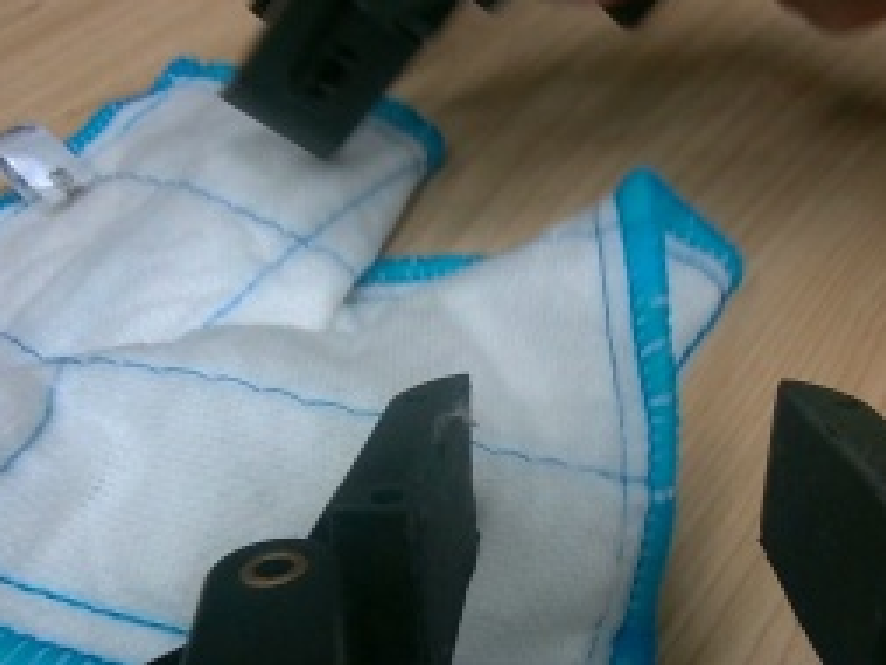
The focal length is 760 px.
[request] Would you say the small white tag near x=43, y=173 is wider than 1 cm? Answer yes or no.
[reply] Yes.
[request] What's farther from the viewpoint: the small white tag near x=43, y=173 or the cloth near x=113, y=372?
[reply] small white tag
